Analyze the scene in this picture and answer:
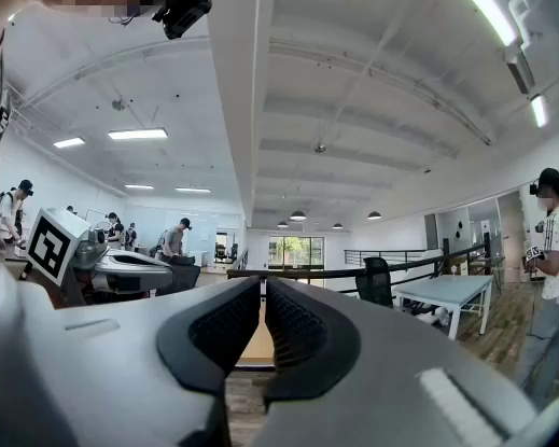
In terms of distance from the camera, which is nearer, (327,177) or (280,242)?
(327,177)

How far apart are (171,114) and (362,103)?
382.6 centimetres

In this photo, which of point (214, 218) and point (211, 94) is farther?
point (214, 218)

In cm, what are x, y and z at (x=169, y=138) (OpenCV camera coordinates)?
(-281.9, -213.5, 327.7)

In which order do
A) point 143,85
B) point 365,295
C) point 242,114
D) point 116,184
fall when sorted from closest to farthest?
point 242,114 → point 365,295 → point 143,85 → point 116,184

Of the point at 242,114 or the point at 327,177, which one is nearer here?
the point at 242,114

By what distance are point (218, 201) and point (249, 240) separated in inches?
75.53

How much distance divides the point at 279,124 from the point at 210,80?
1.691m

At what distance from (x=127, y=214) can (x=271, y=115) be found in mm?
6448

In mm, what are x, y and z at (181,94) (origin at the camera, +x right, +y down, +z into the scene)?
(-1736, -2275, 2048)

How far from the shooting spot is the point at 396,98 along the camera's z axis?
2080mm

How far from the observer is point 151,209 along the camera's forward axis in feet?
16.986

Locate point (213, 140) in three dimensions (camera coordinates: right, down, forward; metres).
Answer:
(-1.654, -2.079, 3.568)

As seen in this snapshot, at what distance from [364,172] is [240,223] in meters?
4.872

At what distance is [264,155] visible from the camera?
4.413 m

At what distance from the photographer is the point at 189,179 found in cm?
556.8

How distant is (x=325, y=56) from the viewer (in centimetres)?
140.9

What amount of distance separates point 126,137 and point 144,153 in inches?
103.57

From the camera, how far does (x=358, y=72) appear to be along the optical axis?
4.964ft

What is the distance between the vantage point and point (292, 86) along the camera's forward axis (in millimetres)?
2121

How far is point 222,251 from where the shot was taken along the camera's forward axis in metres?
5.750

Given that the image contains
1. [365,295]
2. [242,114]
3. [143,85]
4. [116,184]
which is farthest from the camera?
[116,184]

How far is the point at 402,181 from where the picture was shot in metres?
5.488
